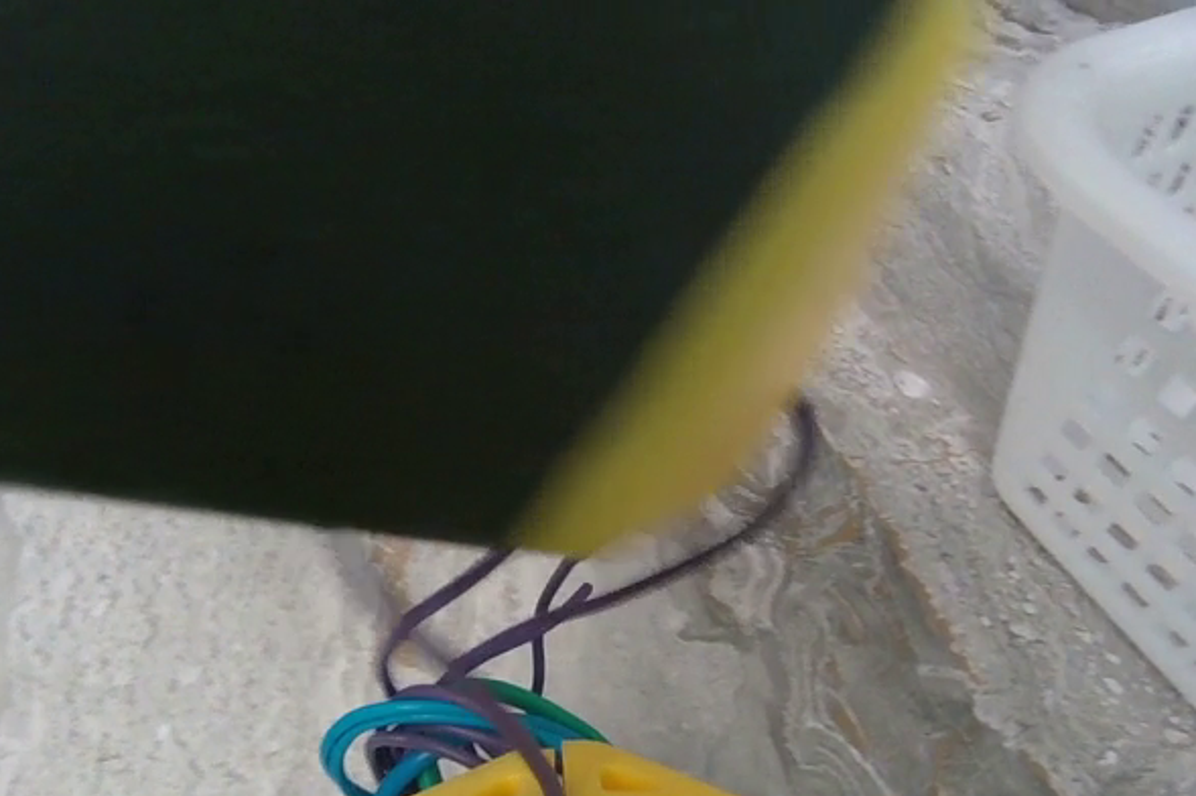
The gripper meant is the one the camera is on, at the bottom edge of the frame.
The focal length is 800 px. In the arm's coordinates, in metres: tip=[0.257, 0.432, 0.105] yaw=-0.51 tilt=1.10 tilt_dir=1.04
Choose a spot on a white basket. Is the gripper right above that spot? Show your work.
White basket: pixel (1095, 466)
Going straight down, the gripper lands at: (557, 786)
Gap right in the picture ≈ 0.123 m
Gap up in the picture ≈ 0.081 m
Picture right, in the arm's axes = (cos(yaw), sin(yaw)) = (cos(-0.51), sin(-0.51)) = (0.873, -0.488)
Picture up, in the arm's axes = (-sin(yaw), cos(yaw)) = (0.488, 0.873)
Move = gap right × picture right + gap up × picture up = 0.123 × (0.873, -0.488) + 0.081 × (0.488, 0.873) = (0.147, 0.011) m
Target = tip + move = (0.257, 0.432) + (0.147, 0.011) = (0.404, 0.443) m
Distance to move = √(0.147² + 0.011²) = 0.147 m
Lined up (within 0.02 m)? 0.147 ≥ 0.02, so no
